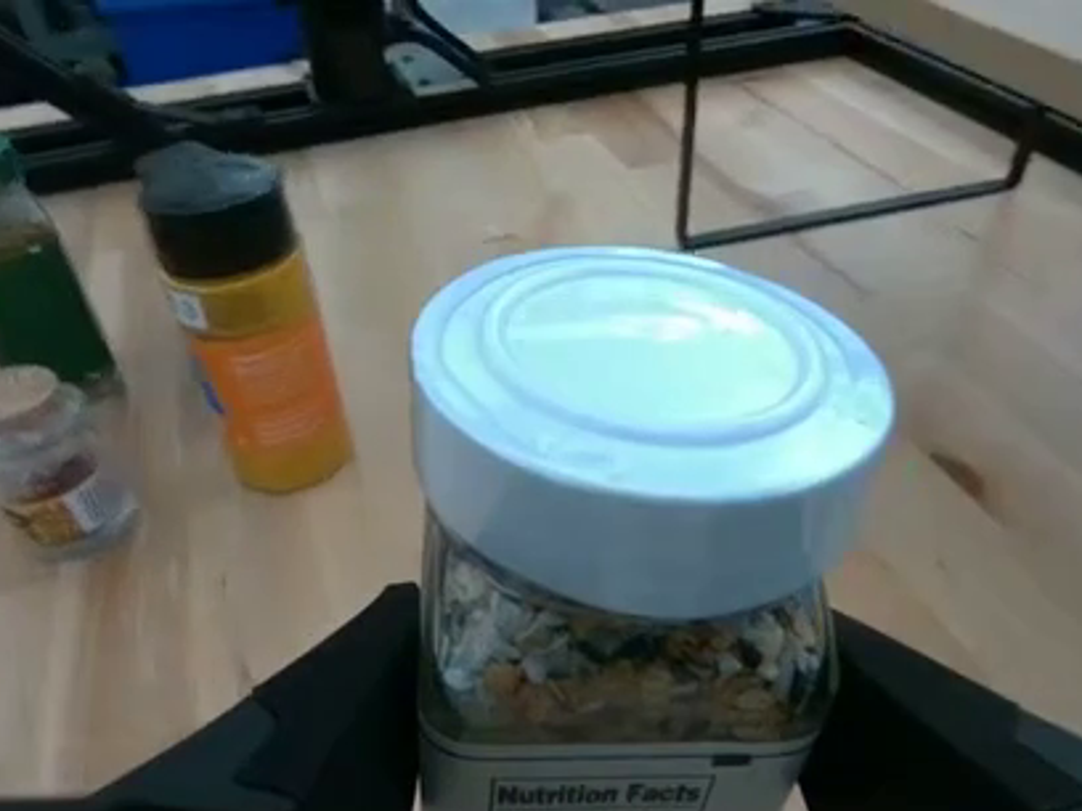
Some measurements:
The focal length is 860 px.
Sanity check: how long is the orange jar really? Roughly is fine.
roughly 12 cm

Does the orange jar have a width larger than 3 cm?
yep

How far off is the orange jar from whoever took this picture? Roughly is fine.
roughly 26 cm

